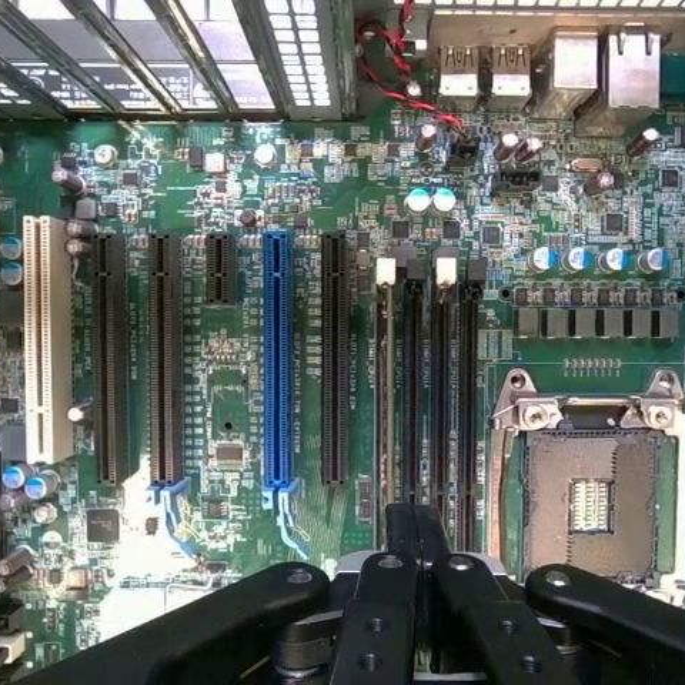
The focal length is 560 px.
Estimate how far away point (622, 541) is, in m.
0.21
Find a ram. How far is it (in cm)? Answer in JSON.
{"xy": [384, 398], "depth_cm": 20.8}
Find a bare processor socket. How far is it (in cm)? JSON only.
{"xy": [591, 493], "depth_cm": 20.9}
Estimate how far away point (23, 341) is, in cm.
20.5
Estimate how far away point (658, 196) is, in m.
0.21
